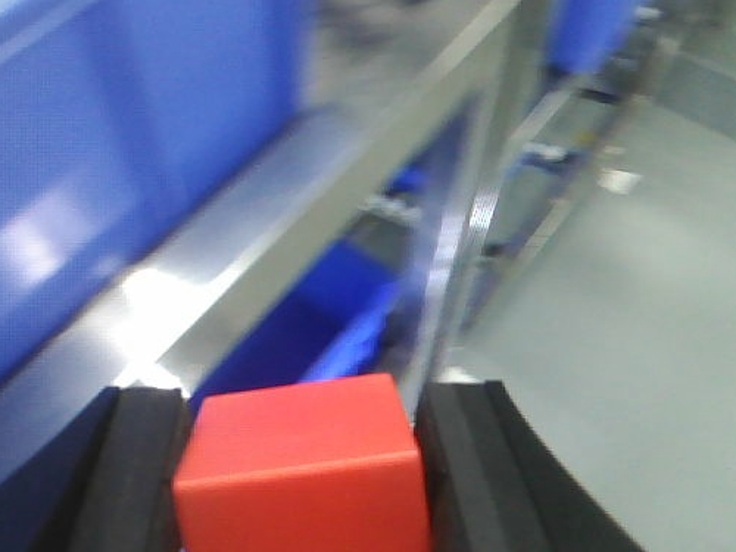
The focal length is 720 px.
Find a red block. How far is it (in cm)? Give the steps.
Location: (301, 502)
Endpoints: (182, 531), (424, 502)
Apparent size = √((424 - 182)² + (531 - 502)²) = 244 px
True size ≈ 3.4 cm
Distance = focal length × true size / apparent size = 720 × 3.4 / 244 = 10.0 cm
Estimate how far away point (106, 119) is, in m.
0.281
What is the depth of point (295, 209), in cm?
36.3
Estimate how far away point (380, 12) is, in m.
0.485
